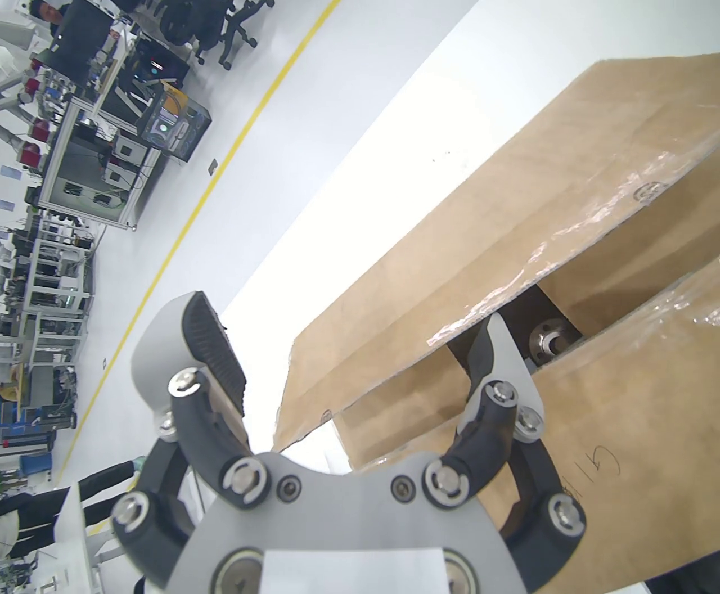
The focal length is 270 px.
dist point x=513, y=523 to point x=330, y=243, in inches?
That's roughly 17.5 in.
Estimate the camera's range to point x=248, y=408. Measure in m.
Its depth is about 0.537 m.
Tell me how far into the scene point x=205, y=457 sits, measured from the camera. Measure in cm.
That's 6.3 cm.
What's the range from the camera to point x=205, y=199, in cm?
Point x=205, y=199 sits about 211.4 cm away.
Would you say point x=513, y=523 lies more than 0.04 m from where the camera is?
yes
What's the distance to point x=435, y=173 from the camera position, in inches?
Around 14.9 in.
